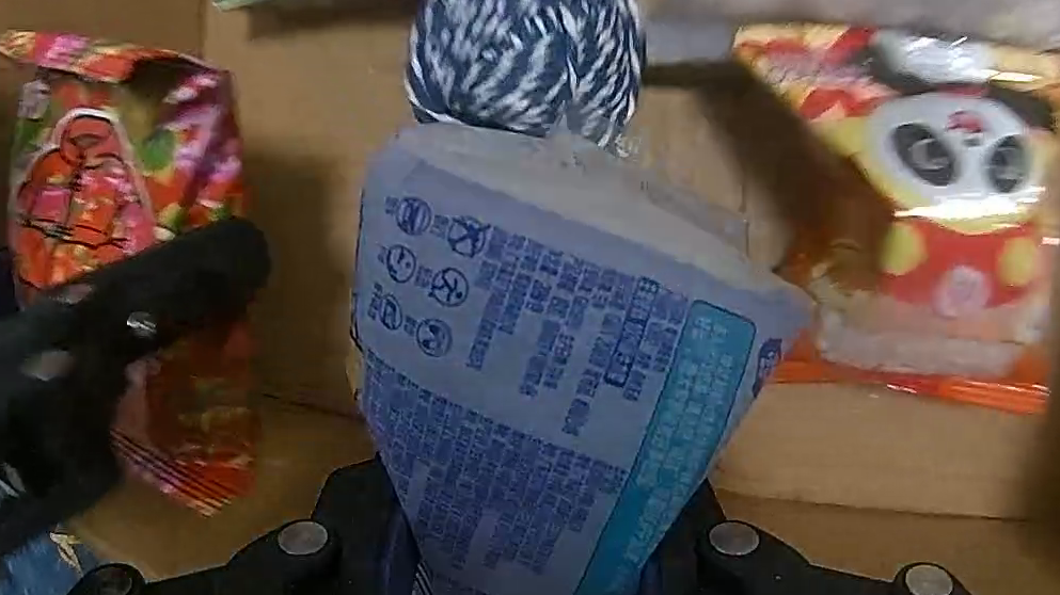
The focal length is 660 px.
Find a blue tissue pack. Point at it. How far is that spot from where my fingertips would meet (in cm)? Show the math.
Where the fingertips would meet: pixel (521, 424), depth ≈ 12.9 cm
Blue tissue pack: pixel (564, 336), depth ≈ 7.1 cm
Forward = object depth - fingertip depth = 7.1 - 12.9 = -5.8 cm
Right of the fingertips ≈ 0.4 cm
Down from the fingertips ≈ -2.6 cm
Total distance = √(forward² + right² + down²) = √((-5.8)² + 0.4² + (-2.6)²) = 6.4 cm
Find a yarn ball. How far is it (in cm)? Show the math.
Location: (528, 37)
Edges: (414, 21), (643, 52)
Size in the image = √((643 - 414)² + (52 - 21)²) = 231 px
Real size ≈ 5.4 cm
Distance from the camera = focal length × real size / size in the image = 660 × 5.4 / 231 = 15.4 cm
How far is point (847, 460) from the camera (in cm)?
16.6
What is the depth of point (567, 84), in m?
0.143
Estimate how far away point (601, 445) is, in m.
0.072
